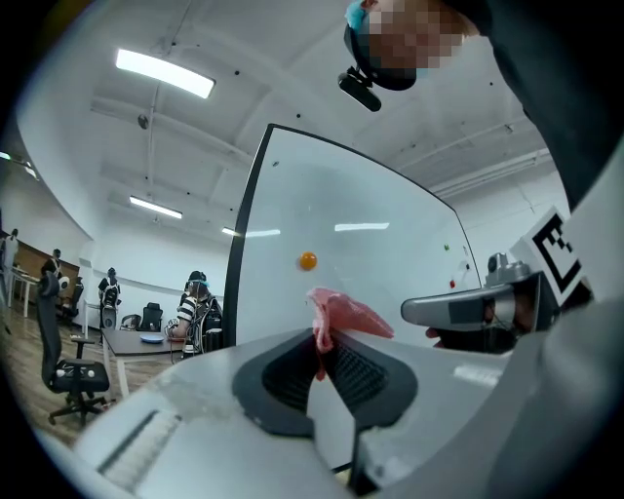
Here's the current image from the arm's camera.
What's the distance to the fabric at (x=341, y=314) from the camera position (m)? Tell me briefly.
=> The fabric at (x=341, y=314) sits about 0.109 metres away.
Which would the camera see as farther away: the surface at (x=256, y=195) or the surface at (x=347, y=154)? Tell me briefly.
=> The surface at (x=347, y=154) is farther.
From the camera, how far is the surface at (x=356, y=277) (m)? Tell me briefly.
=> Looks like 0.287 metres.
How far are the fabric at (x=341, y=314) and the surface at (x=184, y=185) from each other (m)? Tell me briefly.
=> Straight line: 3.585 metres.
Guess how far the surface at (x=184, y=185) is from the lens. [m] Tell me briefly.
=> Somewhere near 2.191 metres.
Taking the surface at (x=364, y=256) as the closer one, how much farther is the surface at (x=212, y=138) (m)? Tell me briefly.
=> Something like 1.331 metres.
